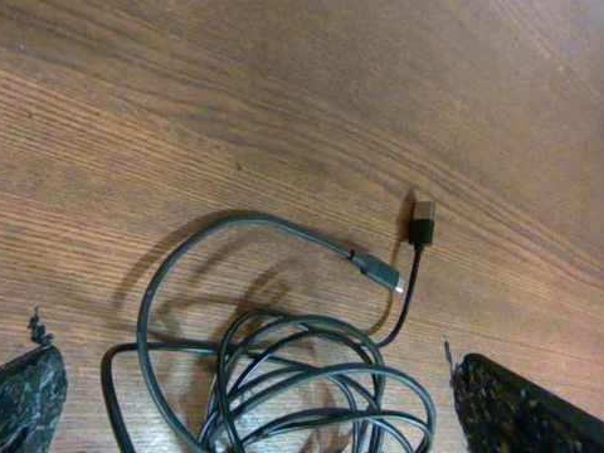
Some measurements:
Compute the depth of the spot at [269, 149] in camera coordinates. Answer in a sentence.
It's about 0.205 m away.
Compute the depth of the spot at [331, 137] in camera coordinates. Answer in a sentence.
It's about 0.228 m away.
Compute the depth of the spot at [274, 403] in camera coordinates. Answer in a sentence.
It's about 0.212 m away.
